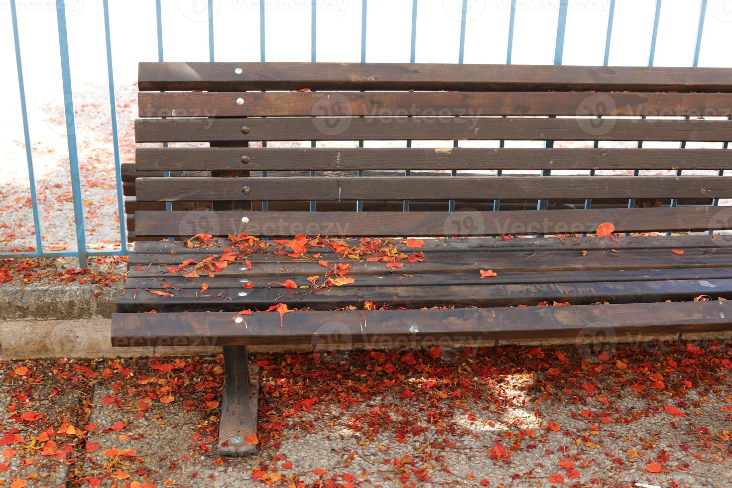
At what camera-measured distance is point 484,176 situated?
2613 mm

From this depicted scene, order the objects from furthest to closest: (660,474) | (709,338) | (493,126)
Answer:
(709,338), (493,126), (660,474)

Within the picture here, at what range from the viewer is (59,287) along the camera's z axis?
8.71 feet

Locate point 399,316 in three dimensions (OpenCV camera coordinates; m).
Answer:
(0.11, 0.23, 1.93)

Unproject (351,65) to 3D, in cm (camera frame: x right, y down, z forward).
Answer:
(-6, -72, 246)

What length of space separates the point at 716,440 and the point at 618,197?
3.35ft

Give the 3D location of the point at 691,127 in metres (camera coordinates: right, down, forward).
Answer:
(1.40, -0.50, 2.60)

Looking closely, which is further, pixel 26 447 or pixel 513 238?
pixel 513 238

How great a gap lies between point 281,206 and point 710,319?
170 cm

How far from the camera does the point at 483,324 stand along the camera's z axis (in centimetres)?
193

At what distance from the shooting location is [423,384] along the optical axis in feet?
8.45

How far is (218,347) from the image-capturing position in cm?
267

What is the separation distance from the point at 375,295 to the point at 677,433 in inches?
50.8

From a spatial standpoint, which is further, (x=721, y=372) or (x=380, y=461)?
(x=721, y=372)

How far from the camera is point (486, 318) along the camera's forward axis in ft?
6.41

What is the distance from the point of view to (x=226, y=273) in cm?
213

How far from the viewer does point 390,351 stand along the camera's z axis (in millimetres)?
2828

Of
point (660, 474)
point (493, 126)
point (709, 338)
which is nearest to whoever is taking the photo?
point (660, 474)

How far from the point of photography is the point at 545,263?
232 centimetres

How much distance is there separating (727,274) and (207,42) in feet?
7.67

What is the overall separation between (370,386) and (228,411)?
24.7 inches

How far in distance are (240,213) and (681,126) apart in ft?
6.22

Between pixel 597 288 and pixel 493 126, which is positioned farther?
pixel 493 126
